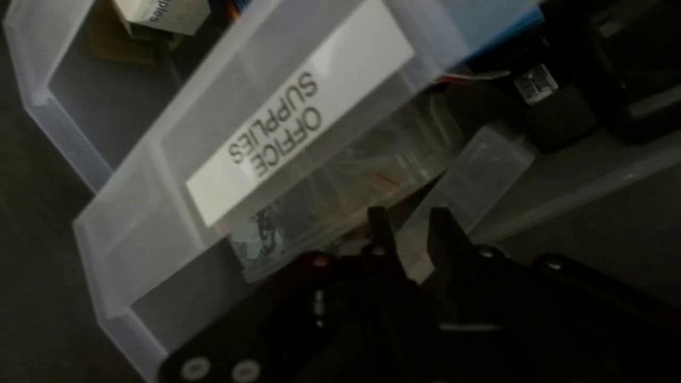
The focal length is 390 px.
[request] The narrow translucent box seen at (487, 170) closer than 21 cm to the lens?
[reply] yes
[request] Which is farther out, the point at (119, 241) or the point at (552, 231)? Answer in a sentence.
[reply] The point at (552, 231) is further.
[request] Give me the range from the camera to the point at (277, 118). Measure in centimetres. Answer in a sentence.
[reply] It's roughly 9.8 cm from the lens.
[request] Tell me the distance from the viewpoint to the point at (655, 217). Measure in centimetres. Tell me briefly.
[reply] Estimated at 28.8 cm.
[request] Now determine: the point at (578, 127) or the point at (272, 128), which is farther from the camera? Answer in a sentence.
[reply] The point at (578, 127) is the more distant one.
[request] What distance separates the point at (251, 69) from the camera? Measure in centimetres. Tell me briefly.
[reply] Close to 10.2 cm.
